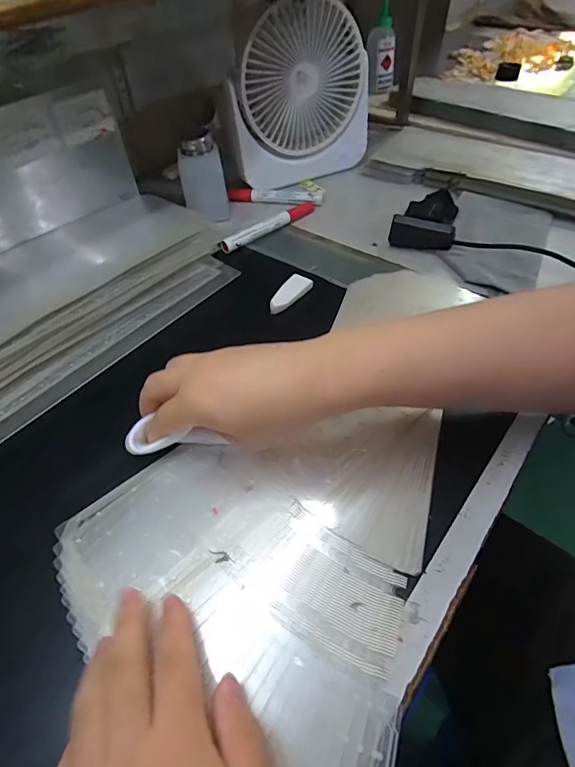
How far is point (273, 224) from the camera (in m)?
0.525
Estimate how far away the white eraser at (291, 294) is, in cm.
44.7
